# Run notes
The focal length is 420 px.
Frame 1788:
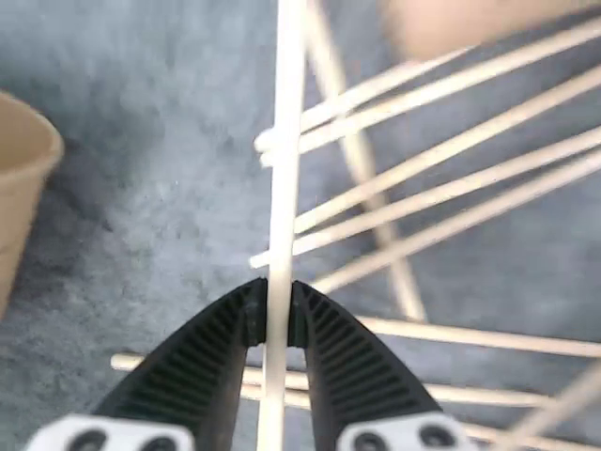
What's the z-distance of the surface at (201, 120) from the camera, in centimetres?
Approximately 15.1 cm.
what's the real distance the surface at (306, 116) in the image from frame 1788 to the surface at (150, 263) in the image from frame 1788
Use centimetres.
~8.5 cm
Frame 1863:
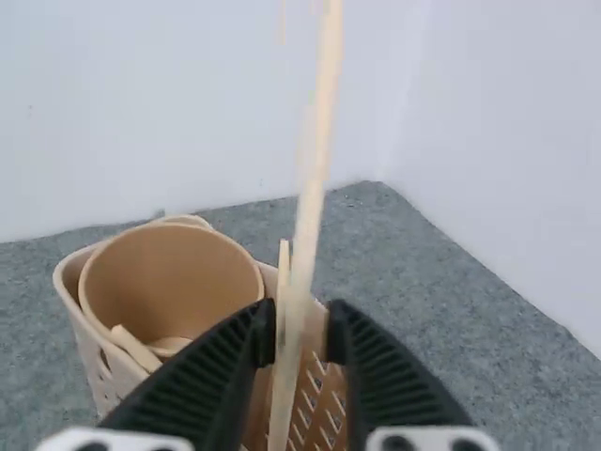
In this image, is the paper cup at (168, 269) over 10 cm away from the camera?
yep
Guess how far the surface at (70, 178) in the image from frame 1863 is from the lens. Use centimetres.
I'd estimate 44.2 cm.
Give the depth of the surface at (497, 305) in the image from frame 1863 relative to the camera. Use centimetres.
I'd estimate 49.6 cm.
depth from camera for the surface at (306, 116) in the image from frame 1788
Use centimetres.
Approximately 14.7 cm.
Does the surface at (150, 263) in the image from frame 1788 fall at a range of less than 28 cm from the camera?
yep
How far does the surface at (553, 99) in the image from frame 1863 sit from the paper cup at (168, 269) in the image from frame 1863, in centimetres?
Around 39.5 cm, point to point.
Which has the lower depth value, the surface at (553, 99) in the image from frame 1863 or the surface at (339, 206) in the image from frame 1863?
The surface at (553, 99) in the image from frame 1863 sits closer.
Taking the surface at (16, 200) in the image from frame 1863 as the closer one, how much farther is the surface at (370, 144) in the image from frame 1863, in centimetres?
Just about 18.4 cm.
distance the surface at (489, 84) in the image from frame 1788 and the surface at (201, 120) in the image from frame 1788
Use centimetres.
~10.2 cm
